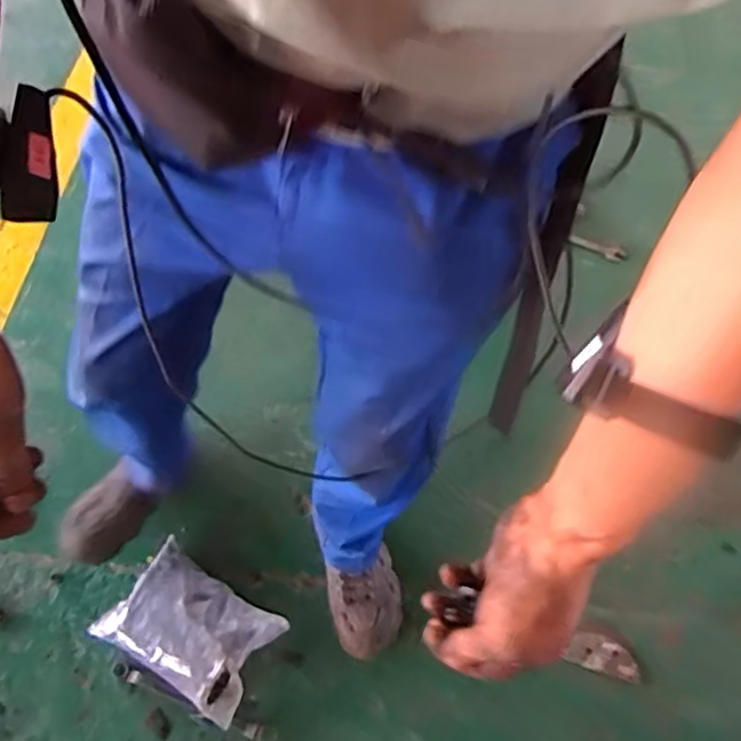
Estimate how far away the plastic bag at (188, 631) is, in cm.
102.6
